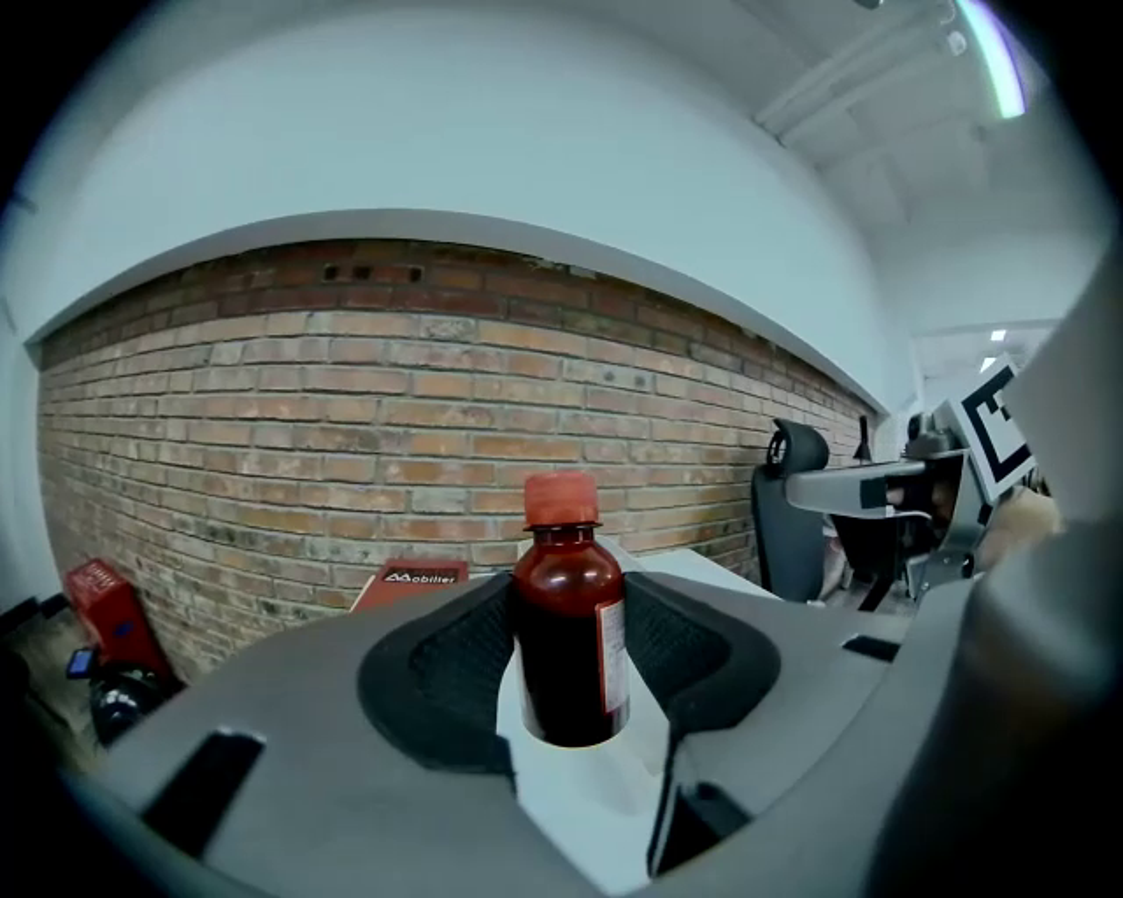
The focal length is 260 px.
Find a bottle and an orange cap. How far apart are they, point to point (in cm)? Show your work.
Bottle: at (567, 605), depth ≈ 8.3 cm
Orange cap: at (558, 497), depth ≈ 9.4 cm
Offset in the image plane ≈ 3.6 cm
Depth offset = 9.4 - 8.3 = 1.1 cm
Distance = sqrt(offset in the image plane^2 + depth offset^2) = sqrt(3.6^2 + 1.1^2) = 3.8 cm
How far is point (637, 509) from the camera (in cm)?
63.1
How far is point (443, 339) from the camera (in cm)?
47.1
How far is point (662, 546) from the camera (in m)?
0.664
